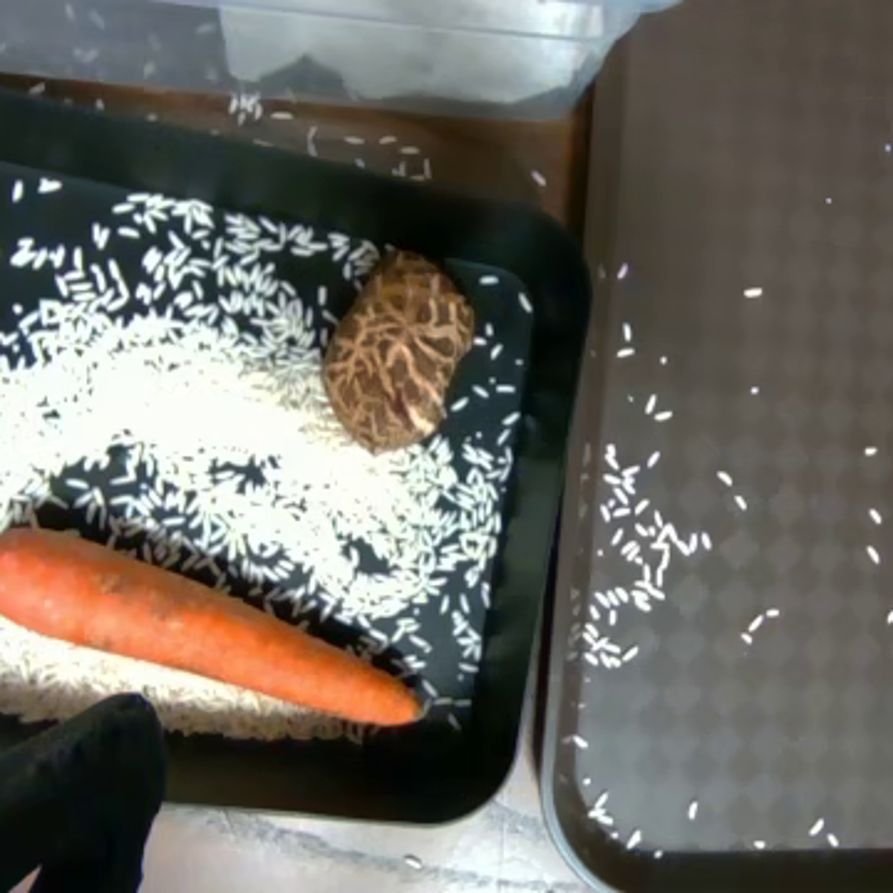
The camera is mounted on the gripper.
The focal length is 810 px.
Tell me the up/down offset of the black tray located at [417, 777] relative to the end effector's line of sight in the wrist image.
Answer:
down: 14.0 cm
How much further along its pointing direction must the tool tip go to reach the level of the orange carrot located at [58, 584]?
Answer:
11.6 cm
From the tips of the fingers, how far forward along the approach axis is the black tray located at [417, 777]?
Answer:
11.7 cm
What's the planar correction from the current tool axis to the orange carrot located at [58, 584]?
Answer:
left: 13.9 cm, down: 6.3 cm
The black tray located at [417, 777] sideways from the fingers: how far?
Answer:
left: 4.1 cm
